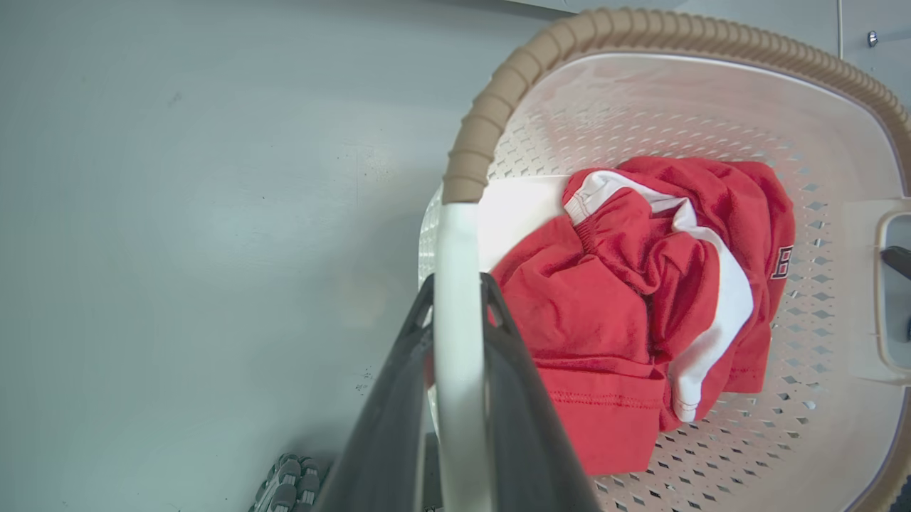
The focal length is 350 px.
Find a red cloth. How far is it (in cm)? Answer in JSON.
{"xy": [672, 239], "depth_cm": 19.8}
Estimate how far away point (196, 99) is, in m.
0.336
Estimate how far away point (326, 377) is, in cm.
37.8
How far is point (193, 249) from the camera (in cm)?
34.0
